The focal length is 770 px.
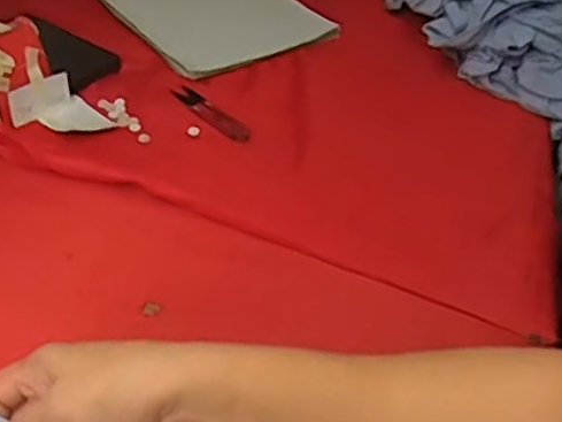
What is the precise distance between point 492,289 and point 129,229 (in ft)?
0.95

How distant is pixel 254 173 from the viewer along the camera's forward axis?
693 mm

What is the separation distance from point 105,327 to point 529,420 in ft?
1.04

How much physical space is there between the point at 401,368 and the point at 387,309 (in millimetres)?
214

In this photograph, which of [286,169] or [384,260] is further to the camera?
[286,169]

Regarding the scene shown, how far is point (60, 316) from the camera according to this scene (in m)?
0.57

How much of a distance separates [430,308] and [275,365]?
235 millimetres

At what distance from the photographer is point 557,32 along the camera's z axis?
77.2 centimetres

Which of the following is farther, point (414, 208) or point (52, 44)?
point (52, 44)

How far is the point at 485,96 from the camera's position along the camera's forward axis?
0.80 meters

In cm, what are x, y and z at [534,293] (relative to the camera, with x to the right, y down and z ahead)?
(19.4, 6.3, 60.8)

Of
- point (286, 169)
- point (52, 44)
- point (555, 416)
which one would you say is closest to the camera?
point (555, 416)

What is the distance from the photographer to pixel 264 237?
628 millimetres

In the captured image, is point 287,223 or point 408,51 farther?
point 408,51

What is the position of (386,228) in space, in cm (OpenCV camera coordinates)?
(8.5, 1.4, 63.4)

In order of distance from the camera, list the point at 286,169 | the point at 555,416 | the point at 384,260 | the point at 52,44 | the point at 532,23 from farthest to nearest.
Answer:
the point at 52,44 → the point at 532,23 → the point at 286,169 → the point at 384,260 → the point at 555,416

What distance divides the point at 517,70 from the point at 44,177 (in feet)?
1.54

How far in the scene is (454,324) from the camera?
581 mm

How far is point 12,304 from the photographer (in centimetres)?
57.9

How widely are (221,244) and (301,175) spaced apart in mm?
112

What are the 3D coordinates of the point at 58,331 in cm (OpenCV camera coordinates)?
(-16.3, 8.8, 56.3)

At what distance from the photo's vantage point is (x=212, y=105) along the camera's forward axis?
77.1 cm

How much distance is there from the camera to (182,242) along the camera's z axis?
622mm
